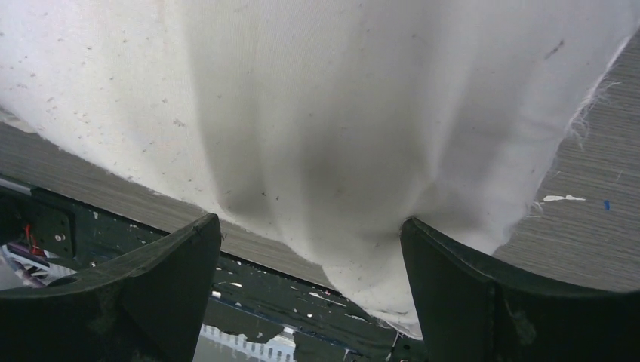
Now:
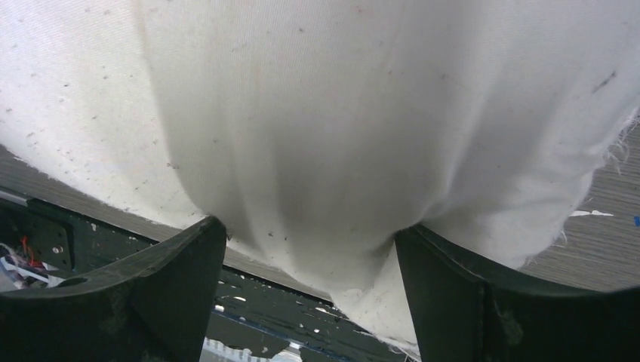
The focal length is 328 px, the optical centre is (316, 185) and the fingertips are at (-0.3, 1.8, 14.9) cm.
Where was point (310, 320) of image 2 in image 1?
[304, 305]
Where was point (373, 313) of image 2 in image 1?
[367, 291]
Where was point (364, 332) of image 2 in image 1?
[356, 315]
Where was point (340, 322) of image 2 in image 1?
[332, 306]
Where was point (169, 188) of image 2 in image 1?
[173, 149]
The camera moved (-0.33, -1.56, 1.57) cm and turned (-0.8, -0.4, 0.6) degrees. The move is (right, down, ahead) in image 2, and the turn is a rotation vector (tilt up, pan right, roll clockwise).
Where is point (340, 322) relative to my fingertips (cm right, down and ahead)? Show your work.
In image 1: (332, 306)
Lens distortion: small
Corrected for the turn = (332, 306) rotated by (0.8, 0.4, -0.6) degrees = (335, 301)
Parallax in y = 301 - 322 = -21 px
Pixels from centre = 301 - 185 = 116 px
Depth = (focal length · move down - pixels from centre · move ahead) / parallax = (328 · (-1.56) - 116 · 1.57) / (-21) = (-511.68 - 182.12) / (-21) = -693.8 / (-21) = 33.0 cm
Right of the camera = (x - centre x) · depth / focal length = (340 - 316) · 33.0 / 328 = 2.4 cm
Down from the camera = (y - centre y) · depth / focal length = (322 - 185) · 33.0 / 328 = 13.8 cm
From the fingertips = (right, down, depth) - fingertips = (2.4, 13.8, 33.0) - (-0.3, 1.8, 14.9) = (2.7, 12.0, 18.1) cm
Between the fingers? no
